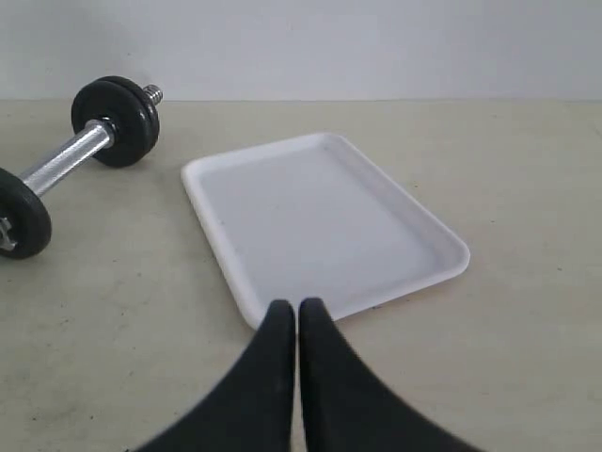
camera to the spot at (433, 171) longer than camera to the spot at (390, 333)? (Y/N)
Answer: Y
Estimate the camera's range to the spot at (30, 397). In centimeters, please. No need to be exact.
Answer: 30 centimeters
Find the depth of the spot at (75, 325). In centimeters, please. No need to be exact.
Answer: 34 centimeters
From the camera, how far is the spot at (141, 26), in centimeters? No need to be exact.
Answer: 61 centimeters
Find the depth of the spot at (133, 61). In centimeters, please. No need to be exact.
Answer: 64 centimeters
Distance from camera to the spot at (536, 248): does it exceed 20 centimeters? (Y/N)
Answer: Y
